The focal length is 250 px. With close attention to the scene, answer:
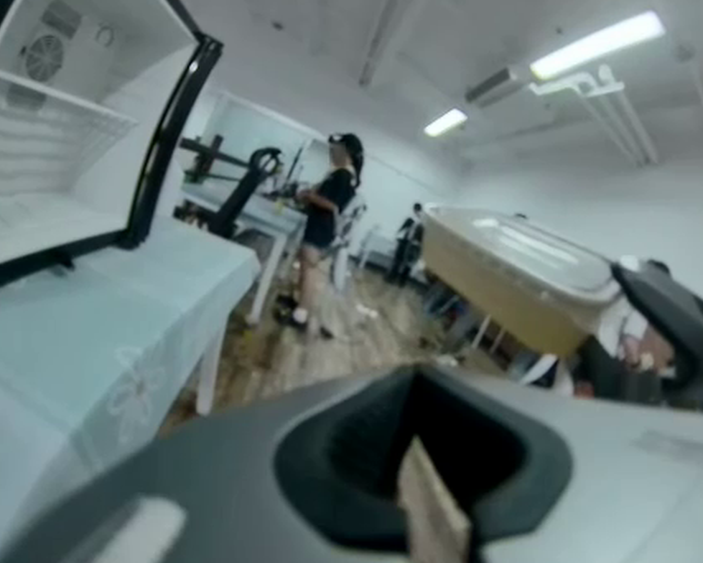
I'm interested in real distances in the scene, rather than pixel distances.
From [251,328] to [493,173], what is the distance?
4.364 m

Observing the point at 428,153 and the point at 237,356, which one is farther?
the point at 428,153

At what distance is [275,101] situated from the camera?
383.7 centimetres

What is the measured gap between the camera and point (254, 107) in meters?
3.937

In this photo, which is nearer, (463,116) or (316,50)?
(463,116)

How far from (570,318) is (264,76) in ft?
17.555

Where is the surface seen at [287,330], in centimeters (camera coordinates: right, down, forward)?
(-47.1, 35.6, 185.7)

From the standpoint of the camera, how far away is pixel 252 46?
3.296m

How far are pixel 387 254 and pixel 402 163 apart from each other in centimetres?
183.8

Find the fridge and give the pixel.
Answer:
(50, 99)

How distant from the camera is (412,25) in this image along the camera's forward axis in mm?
1937

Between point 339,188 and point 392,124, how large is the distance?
11.495ft

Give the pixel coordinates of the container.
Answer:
(517, 274)

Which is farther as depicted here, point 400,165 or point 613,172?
point 400,165

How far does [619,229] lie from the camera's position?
5.188 feet

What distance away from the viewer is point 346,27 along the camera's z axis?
2452 mm

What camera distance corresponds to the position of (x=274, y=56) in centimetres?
342.7

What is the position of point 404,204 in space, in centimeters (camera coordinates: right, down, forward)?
(101.5, -152.0, 467.3)

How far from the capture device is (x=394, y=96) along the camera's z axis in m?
3.752
